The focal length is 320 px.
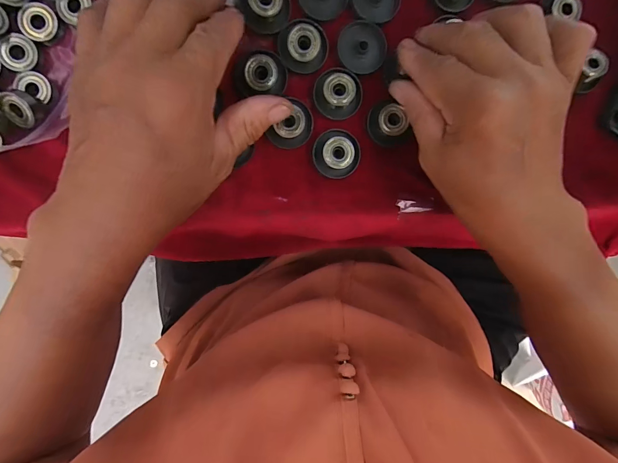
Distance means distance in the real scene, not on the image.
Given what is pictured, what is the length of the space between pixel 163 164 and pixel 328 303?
17.4 cm

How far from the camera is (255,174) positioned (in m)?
0.215

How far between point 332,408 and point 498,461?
0.299ft

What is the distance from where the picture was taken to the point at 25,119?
192 millimetres

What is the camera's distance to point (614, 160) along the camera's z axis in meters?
0.233

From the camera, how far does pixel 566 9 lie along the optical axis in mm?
220

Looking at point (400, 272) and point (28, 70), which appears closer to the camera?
point (28, 70)

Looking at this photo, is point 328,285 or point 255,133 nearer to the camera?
point 255,133

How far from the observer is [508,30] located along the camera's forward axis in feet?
0.541

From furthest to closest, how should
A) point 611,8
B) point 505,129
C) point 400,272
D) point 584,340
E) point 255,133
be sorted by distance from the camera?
1. point 400,272
2. point 611,8
3. point 584,340
4. point 255,133
5. point 505,129

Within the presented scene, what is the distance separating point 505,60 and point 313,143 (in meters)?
0.115

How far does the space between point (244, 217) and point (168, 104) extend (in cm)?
9.4

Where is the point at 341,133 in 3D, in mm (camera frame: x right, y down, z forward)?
(22, -68, 218)

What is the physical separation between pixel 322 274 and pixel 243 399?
0.506 feet

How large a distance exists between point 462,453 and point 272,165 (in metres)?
0.202

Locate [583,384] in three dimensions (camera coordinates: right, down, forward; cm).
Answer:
(18.9, 10.6, 21.9)

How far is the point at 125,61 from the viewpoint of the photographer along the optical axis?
0.141 m

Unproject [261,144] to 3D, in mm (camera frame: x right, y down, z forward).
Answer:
(-32, -58, 211)

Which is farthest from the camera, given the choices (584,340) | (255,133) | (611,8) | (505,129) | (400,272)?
(400,272)

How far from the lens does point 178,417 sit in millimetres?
201

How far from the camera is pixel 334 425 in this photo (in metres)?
0.174

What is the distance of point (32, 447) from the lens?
191 millimetres

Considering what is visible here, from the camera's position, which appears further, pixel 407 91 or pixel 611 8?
pixel 611 8
